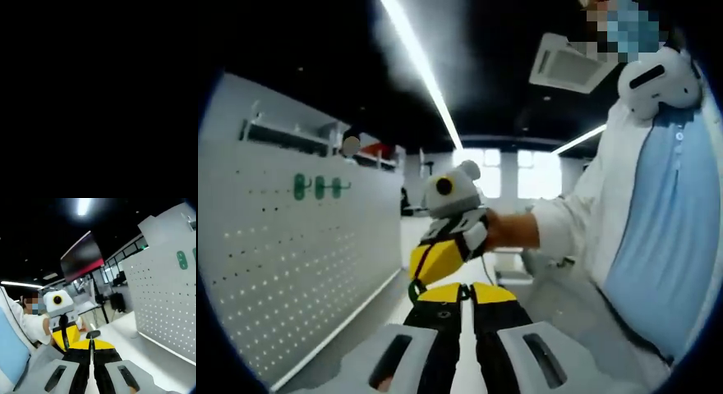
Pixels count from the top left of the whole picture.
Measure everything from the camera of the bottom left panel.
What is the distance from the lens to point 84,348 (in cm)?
7.7

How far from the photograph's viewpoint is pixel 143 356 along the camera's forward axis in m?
0.249

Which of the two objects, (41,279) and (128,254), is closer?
(128,254)

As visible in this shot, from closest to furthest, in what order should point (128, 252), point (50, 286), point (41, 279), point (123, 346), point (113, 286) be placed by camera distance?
point (123, 346) → point (113, 286) → point (128, 252) → point (41, 279) → point (50, 286)

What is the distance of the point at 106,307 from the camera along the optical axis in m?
3.503

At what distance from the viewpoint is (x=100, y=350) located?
2.97 inches

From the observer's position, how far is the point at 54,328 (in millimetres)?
164

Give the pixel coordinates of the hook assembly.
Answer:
[92,339]

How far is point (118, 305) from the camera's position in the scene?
2594mm

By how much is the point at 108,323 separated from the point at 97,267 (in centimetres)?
45.0

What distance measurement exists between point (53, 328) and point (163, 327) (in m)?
0.351

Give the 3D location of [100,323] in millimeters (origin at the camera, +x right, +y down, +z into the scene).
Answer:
(80, 767, 2333)

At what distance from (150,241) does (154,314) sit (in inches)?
108.63

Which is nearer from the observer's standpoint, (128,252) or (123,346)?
(123,346)

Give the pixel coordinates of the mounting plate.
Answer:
(172, 312)

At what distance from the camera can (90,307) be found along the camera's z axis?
0.806m

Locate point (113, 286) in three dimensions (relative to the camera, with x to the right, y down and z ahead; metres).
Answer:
(0.535, -0.358, 3.064)

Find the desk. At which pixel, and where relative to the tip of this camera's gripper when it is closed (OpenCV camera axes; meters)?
(135,355), offset (0.157, 0.181, 0.145)

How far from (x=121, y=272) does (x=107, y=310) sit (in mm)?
1481

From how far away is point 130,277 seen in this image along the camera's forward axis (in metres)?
0.348
